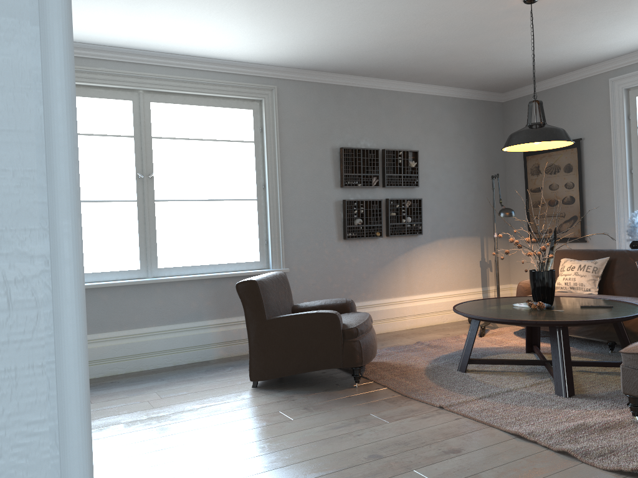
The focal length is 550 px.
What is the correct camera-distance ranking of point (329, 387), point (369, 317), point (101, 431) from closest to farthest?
1. point (101, 431)
2. point (329, 387)
3. point (369, 317)

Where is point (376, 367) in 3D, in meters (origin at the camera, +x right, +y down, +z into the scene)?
(0.45, 1.05, 4.37)

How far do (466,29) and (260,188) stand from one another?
2322mm

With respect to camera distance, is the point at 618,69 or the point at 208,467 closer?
the point at 208,467

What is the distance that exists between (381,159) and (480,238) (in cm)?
170

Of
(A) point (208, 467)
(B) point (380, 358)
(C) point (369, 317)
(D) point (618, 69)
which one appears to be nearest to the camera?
(A) point (208, 467)

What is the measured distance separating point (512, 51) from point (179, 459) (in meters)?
4.55

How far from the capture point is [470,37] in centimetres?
479

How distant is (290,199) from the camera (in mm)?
5477

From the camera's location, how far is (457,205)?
258 inches

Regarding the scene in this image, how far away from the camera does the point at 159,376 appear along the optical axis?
177 inches

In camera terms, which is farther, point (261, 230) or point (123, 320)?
point (261, 230)

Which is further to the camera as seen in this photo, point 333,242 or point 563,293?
point 333,242

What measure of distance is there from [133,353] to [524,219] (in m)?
4.73

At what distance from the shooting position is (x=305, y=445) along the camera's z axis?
113 inches

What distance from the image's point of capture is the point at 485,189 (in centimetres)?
678

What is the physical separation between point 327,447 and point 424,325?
3.57 metres

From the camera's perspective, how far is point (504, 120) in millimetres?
6954

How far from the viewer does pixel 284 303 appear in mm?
4372

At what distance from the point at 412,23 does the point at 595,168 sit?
112 inches

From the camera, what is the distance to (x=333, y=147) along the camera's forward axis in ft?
18.8

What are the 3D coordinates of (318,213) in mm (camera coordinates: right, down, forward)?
(-10, -227, 5628)

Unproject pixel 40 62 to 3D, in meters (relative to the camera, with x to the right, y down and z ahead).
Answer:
(-0.11, -0.07, 0.21)
